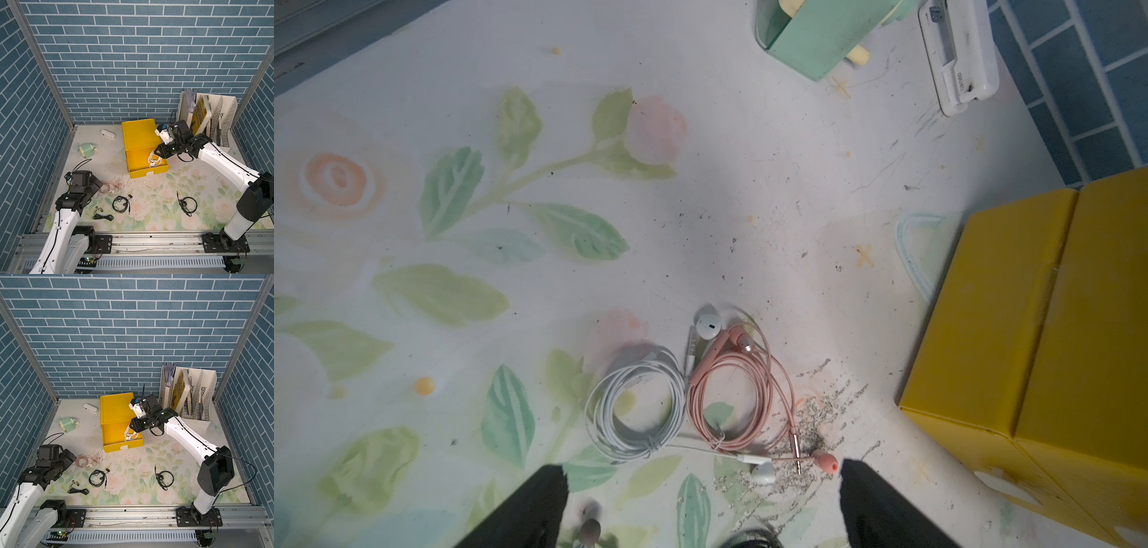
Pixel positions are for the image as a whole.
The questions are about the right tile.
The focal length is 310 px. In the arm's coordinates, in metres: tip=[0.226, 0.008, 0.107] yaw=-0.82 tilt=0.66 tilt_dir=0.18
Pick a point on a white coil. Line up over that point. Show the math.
White coil: pixel (605, 417)
Spot straight below the gripper: (637, 394)
Offset right in the image ≈ -0.019 m
Offset up in the image ≈ -0.009 m
Image right, in the arm's axes = (cos(yaw), sin(yaw)) = (cos(-0.82), sin(-0.82)) = (0.682, -0.731)
Image up, in the arm's axes = (-sin(yaw), cos(yaw)) = (0.731, 0.682)
Move = offset right × image right + offset up × image up = -0.019 × (0.682, -0.731) + (-0.009) × (0.731, 0.682) = (-0.020, 0.008) m
Goal = tip + move = (0.226, 0.008) + (-0.020, 0.008) = (0.206, 0.016) m
Length of the move = √((-0.020)² + 0.008²) = 0.022 m
Lined up before moving (within 0.02 m)? 0.022 ≥ 0.02, so no
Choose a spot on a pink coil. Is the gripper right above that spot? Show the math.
Pink coil: pixel (741, 364)
Spot straight below the gripper: (637, 394)
Offset right in the image ≈ 0.071 m
Offset up in the image ≈ 0.013 m
Image right, in the arm's axes = (cos(yaw), sin(yaw)) = (cos(-0.82), sin(-0.82)) = (0.682, -0.731)
Image up, in the arm's axes = (-sin(yaw), cos(yaw)) = (0.731, 0.682)
Move = offset right × image right + offset up × image up = 0.071 × (0.682, -0.731) + 0.013 × (0.731, 0.682) = (0.058, -0.043) m
Goal = tip + move = (0.226, 0.008) + (0.058, -0.043) = (0.284, -0.035) m
Length of the move = √(0.058² + (-0.043)²) = 0.072 m
Lined up (within 0.02 m)? 0.072 ≥ 0.02, so no
